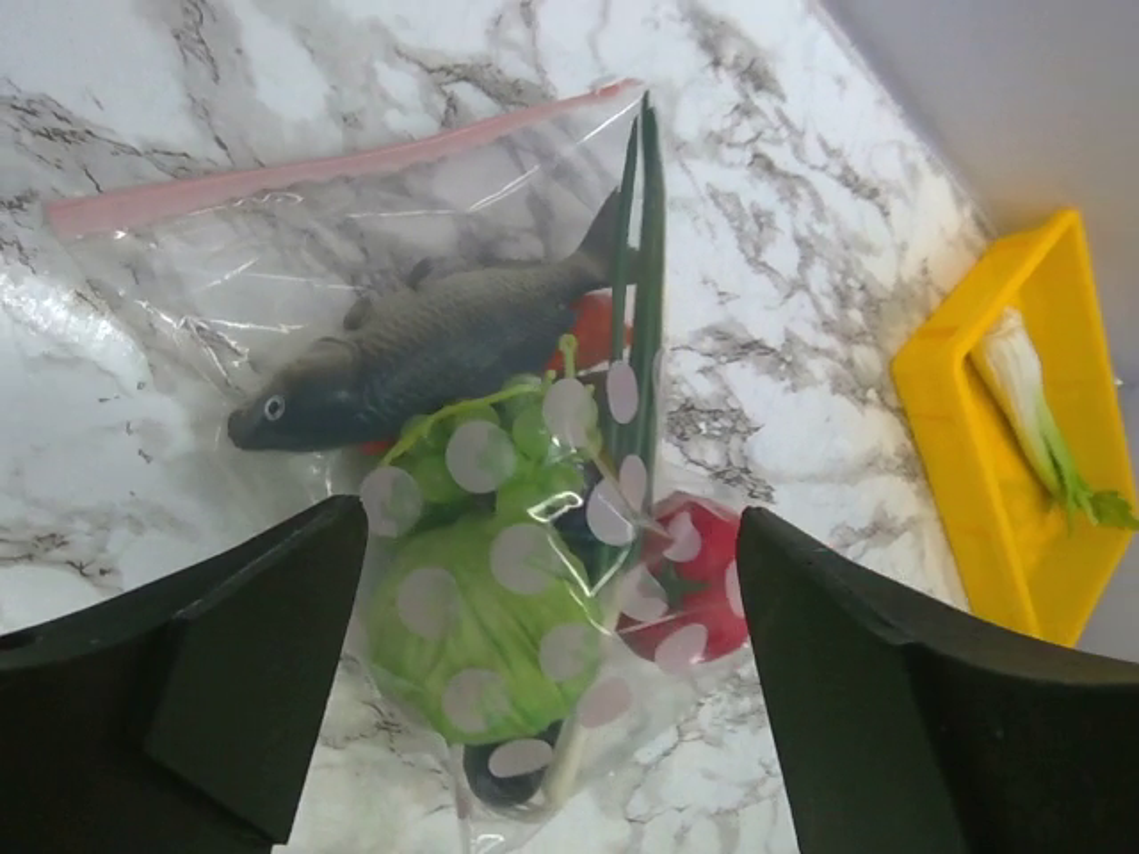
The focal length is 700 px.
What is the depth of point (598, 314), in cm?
31.3
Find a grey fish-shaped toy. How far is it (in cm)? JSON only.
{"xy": [440, 342], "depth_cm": 29.6}
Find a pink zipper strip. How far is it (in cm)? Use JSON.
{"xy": [125, 209], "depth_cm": 26.9}
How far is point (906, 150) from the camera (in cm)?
55.9
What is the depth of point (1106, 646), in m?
0.791
